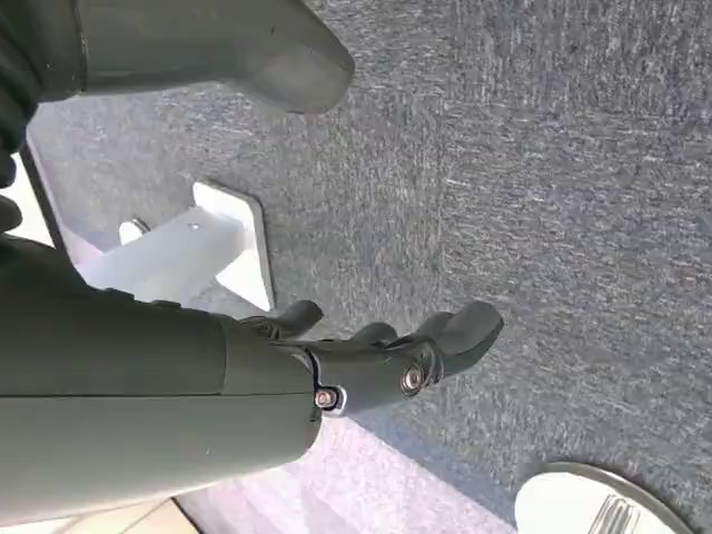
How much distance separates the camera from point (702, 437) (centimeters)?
61.8 centimeters or so.
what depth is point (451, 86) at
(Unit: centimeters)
The depth is 66.7 centimeters.
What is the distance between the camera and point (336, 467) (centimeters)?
139.6 centimeters or so.
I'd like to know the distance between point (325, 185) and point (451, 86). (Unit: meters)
Straight line: 0.341 meters.
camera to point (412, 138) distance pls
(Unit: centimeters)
Roughly 74.9 centimeters from the viewpoint.
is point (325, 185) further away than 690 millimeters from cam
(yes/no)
Yes.
